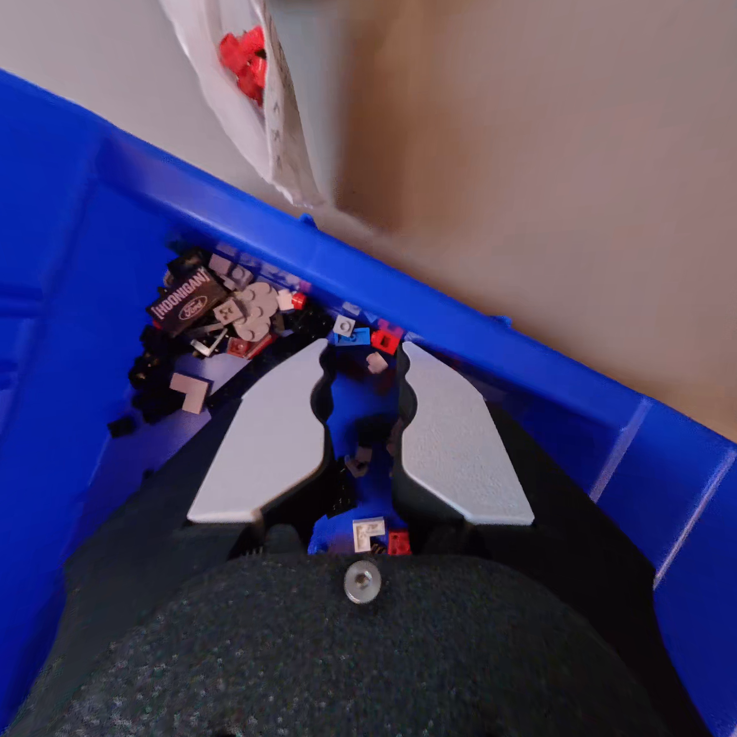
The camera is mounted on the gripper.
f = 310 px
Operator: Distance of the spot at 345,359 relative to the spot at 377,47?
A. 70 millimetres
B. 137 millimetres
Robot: B. 137 millimetres
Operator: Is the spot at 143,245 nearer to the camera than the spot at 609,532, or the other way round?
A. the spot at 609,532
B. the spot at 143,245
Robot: A. the spot at 609,532
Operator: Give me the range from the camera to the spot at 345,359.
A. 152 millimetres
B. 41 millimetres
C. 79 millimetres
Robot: A. 152 millimetres
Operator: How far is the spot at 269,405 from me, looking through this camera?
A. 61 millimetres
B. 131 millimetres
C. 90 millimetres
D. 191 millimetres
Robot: C. 90 millimetres
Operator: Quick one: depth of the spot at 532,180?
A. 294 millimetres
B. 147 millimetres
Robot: B. 147 millimetres
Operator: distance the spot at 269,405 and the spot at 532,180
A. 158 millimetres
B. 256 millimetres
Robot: A. 158 millimetres
